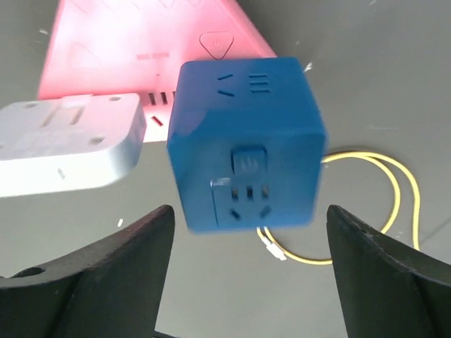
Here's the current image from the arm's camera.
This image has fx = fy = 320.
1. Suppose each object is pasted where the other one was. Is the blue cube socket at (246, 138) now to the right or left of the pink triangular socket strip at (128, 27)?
left
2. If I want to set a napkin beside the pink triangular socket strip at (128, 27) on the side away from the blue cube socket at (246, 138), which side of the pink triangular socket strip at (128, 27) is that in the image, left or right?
left
